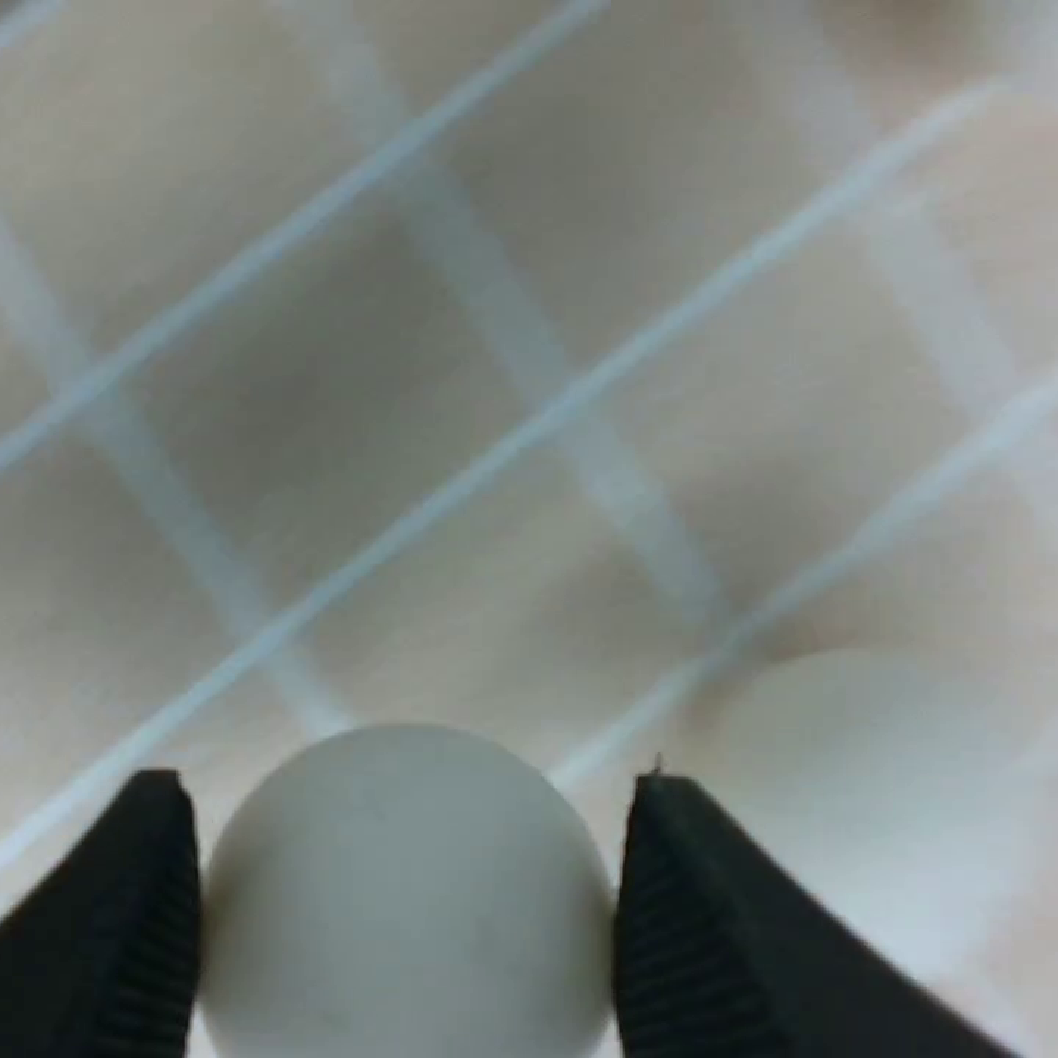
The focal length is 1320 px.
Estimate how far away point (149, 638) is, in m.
0.185
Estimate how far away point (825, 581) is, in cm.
19.6
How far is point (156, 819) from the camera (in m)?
0.105
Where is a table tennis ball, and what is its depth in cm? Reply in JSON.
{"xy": [855, 758], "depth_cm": 19.7}
